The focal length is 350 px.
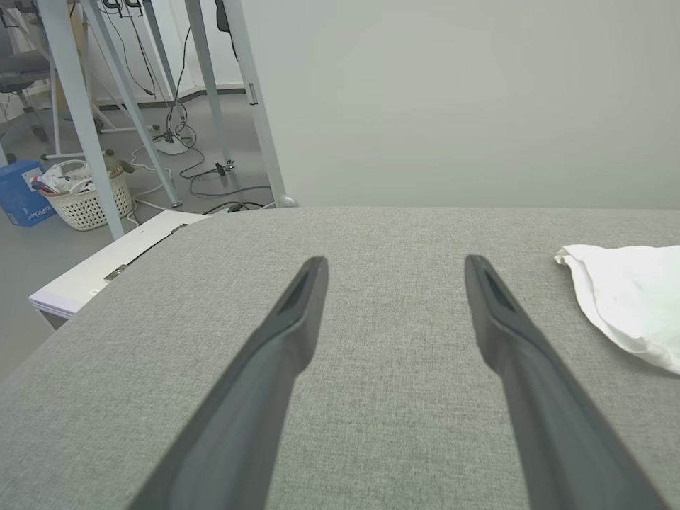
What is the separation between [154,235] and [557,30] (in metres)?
0.833

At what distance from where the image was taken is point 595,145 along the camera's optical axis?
478 millimetres

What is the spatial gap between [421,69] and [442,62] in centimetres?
3.1

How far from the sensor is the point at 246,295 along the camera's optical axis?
0.289 metres

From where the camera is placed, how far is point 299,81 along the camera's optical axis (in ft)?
1.831

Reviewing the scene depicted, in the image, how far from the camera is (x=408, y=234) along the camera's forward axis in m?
0.327

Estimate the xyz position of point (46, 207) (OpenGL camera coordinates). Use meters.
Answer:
(-1.075, 0.175, -1.366)

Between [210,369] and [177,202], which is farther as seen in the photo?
[177,202]

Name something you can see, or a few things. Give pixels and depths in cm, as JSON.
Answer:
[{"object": "white table", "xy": [99, 272], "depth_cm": 70.8}, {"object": "blue box", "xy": [17, 192], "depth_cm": 128.3}, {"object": "white basket", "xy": [89, 202], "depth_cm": 120.1}]

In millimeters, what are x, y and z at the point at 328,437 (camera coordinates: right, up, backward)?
(-5, -95, -184)

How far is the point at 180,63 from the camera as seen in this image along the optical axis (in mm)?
2526

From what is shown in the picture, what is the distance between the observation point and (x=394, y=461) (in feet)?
0.553

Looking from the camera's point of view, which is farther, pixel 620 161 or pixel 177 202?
pixel 177 202

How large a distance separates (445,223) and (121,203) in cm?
123.1

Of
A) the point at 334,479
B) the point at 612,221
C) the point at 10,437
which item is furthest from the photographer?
the point at 612,221

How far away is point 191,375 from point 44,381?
0.380 feet

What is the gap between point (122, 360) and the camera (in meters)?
0.260

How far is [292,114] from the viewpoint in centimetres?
59.5
